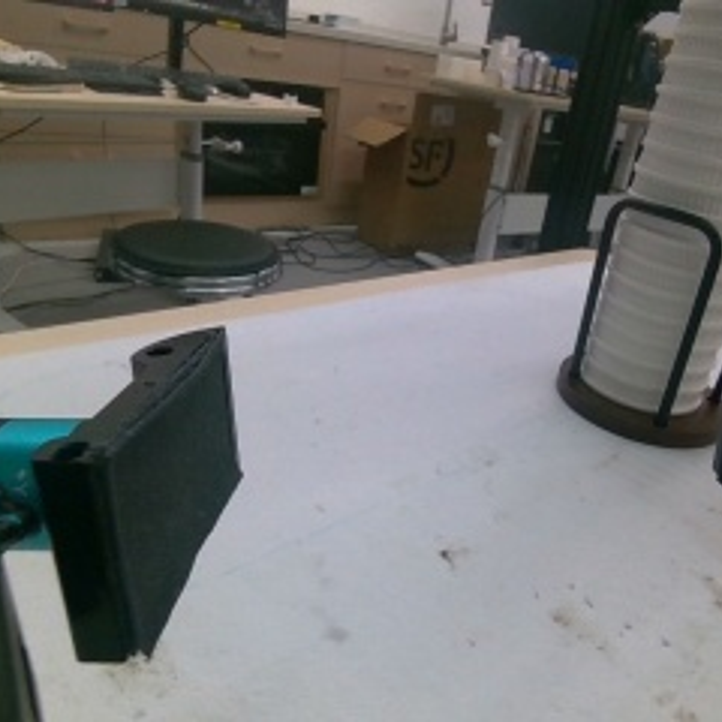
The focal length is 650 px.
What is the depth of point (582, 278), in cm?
68.0
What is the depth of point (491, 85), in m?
2.227
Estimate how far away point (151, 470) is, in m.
0.074
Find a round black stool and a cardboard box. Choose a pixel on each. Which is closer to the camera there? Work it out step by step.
Round black stool: pixel (200, 257), depth ≈ 116.6 cm
Cardboard box: pixel (428, 157), depth ≈ 259.4 cm
Compare the depths: 116.6 < 259.4
Closer to the camera: round black stool
